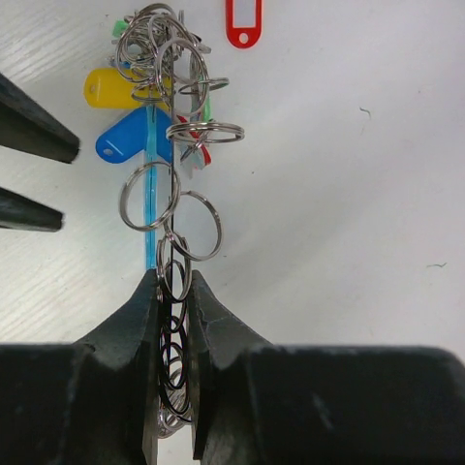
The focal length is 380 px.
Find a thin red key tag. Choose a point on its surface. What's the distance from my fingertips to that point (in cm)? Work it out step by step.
Where the fingertips would meet: at (175, 276), depth ≈ 14.9 cm
Thin red key tag: at (243, 14), depth ≈ 22.6 cm
Forward = object depth − fingertip depth = 22.6 − 14.9 = 7.7 cm
Right of the fingertips ≈ 4.0 cm
Down from the fingertips ≈ -14.9 cm
Distance = √(forward² + right² + down²) = √(7.7² + 4.0² + (-14.9)²) = 17.2 cm
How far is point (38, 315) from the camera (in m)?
0.251
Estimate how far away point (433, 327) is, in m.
0.305
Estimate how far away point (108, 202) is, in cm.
24.1
